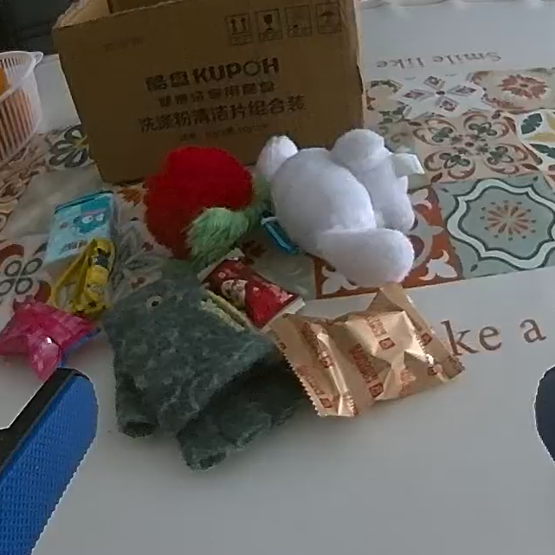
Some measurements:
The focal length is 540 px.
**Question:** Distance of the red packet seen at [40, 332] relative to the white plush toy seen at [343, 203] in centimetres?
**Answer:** 20.0

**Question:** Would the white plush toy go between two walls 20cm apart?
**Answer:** yes

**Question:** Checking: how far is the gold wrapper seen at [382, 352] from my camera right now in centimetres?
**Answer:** 25.3

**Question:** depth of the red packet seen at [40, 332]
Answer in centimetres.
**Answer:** 28.6

